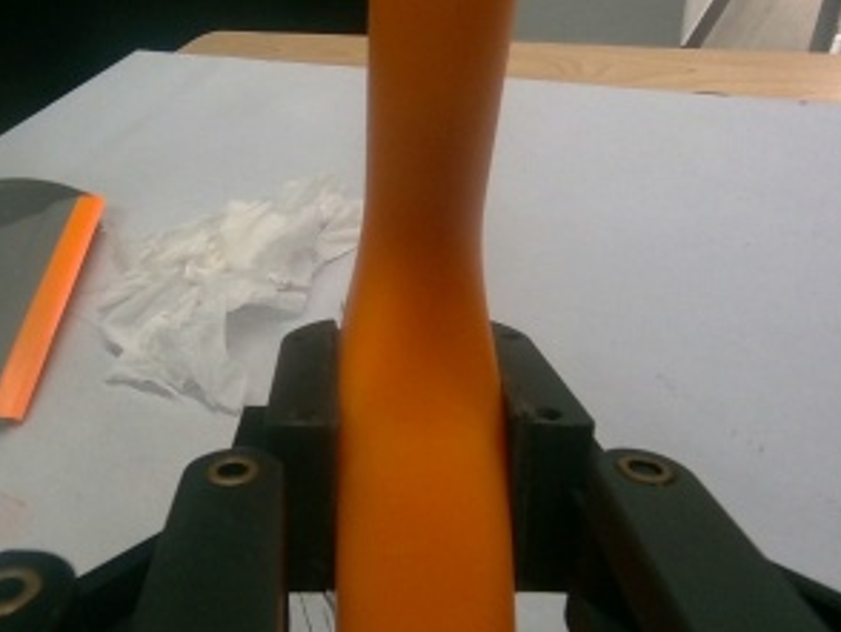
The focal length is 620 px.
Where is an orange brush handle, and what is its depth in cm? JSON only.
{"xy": [424, 501], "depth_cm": 7.3}
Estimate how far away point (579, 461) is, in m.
0.075
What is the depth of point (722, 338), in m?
0.238
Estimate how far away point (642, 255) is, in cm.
27.9
